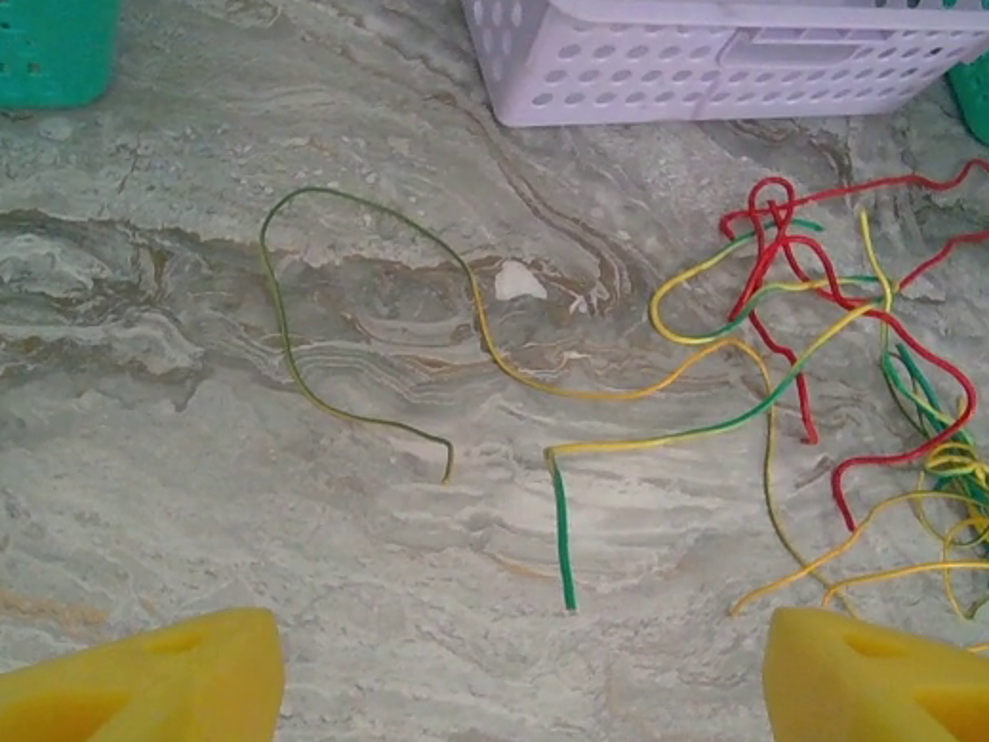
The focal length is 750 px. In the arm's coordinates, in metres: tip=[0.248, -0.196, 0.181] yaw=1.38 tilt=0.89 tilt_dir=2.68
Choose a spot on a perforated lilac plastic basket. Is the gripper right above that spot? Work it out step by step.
Perforated lilac plastic basket: pixel (662, 14)
Going straight down, the gripper lands at: (362, 672)
Error right in the picture ~ 0.078 m
Error up in the picture ~ 0.215 m
Picture right, in the arm's axes = (cos(yaw), sin(yaw)) = (cos(1.38), sin(1.38)) = (0.190, 0.982)
Picture up, in the arm's axes = (-sin(yaw), cos(yaw)) = (-0.982, 0.190)
Move = error right * picture right + error up * picture up = 0.078 * (0.190, 0.982) + 0.215 * (-0.982, 0.190) = (-0.196, 0.117) m
Goal = tip + move = (0.248, -0.196) + (-0.196, 0.117) = (0.052, -0.079) m
Distance to move = sqrt((-0.196)**2 + 0.117**2) = 0.228 m
Lined up (within 0.02 m)? 0.228 >= 0.02, so no
